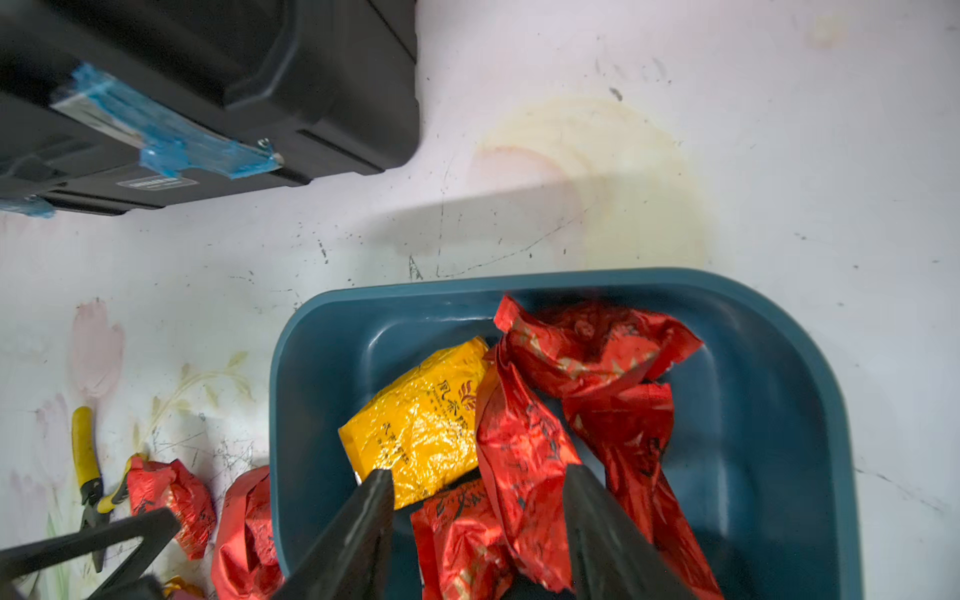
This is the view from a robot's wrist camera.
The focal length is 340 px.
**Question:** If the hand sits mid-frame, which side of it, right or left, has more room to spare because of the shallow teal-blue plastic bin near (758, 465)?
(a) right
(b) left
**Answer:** (b)

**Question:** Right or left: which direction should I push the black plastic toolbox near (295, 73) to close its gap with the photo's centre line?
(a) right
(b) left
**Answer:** (a)

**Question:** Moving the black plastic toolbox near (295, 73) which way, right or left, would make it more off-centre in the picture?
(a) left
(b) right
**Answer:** (a)

